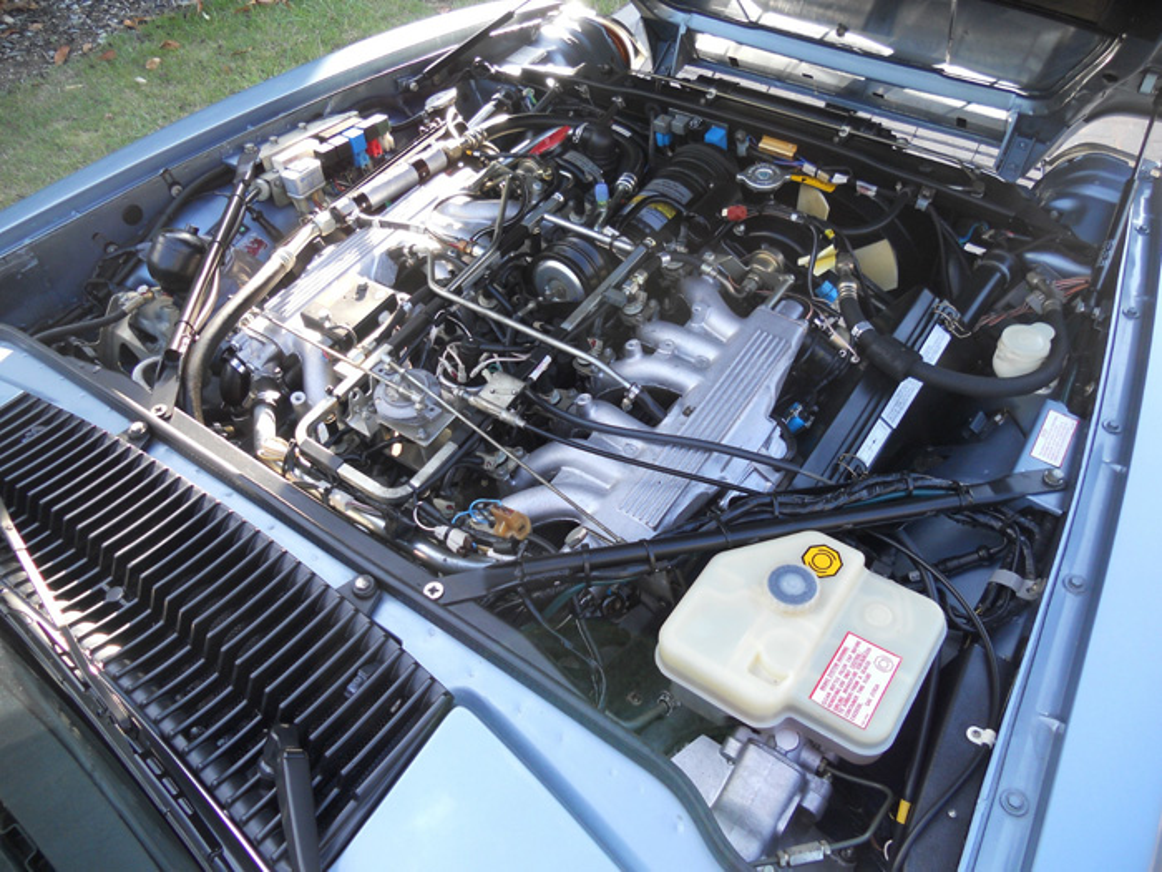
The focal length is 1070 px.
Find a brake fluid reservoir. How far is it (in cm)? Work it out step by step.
Pixel: (805, 643)
Endpoints: (673, 613), (928, 666)
Apparent size = √((928 - 673)² + (666 - 613)²) = 260 px
True size ≈ 19.3 cm
Depth = focal length · true size / apparent size = 1070 · 19.3 / 260 = 79.4 cm
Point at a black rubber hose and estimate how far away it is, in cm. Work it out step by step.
Pixel: (673, 440)
Endpoints: (530, 397), (829, 480)
Apparent size = √((829 - 530)² + (480 - 397)²) = 310 px
True size ≈ 27.1 cm
Depth = focal length · true size / apparent size = 1070 · 27.1 / 310 = 93.5 cm
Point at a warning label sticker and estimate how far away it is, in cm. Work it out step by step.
Pixel: (855, 680)
Endpoints: (837, 713), (877, 645)
Apparent size = √((877 - 837)² + (713 - 645)²) = 79 px
True size ≈ 5.7 cm
Depth = focal length · true size / apparent size = 1070 · 5.7 / 79 = 77.2 cm
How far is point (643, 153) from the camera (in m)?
1.288
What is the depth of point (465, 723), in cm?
75.3
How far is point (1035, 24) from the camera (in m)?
1.053
